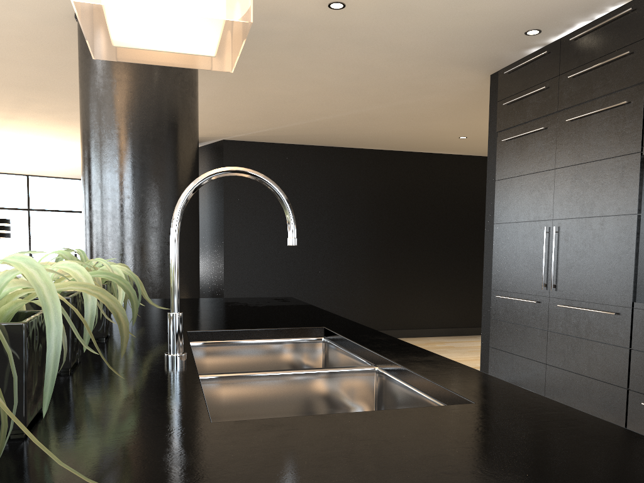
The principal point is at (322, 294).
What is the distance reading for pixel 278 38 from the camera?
378cm

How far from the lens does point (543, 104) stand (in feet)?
12.7

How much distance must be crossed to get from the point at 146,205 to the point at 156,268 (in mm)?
404

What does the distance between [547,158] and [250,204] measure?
14.6 feet

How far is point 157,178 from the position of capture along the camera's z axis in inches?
140

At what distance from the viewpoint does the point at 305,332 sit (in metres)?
1.73

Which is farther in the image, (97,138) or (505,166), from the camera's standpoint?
(505,166)

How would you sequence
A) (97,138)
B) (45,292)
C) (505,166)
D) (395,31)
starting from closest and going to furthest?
(45,292)
(97,138)
(395,31)
(505,166)

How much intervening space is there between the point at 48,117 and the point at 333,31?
4027 millimetres

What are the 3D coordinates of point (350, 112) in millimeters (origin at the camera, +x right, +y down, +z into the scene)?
(299, -1906, 5801)

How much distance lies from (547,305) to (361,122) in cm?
333

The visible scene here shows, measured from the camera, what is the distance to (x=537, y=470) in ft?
2.05

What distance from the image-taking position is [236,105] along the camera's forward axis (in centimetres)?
559

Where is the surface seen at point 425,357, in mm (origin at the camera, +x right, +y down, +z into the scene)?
(237, 144, 1272)

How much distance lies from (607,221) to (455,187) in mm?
5133

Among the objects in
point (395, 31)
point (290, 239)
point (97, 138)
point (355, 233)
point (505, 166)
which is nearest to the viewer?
point (290, 239)

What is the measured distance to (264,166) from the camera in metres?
7.50

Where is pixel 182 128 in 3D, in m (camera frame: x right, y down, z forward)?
(-0.93, -1.11, 3.70)

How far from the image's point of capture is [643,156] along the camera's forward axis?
3.08 metres

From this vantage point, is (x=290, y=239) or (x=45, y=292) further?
(x=290, y=239)

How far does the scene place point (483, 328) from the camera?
4647mm

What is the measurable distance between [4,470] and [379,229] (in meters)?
7.60

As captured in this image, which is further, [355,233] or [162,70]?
[355,233]
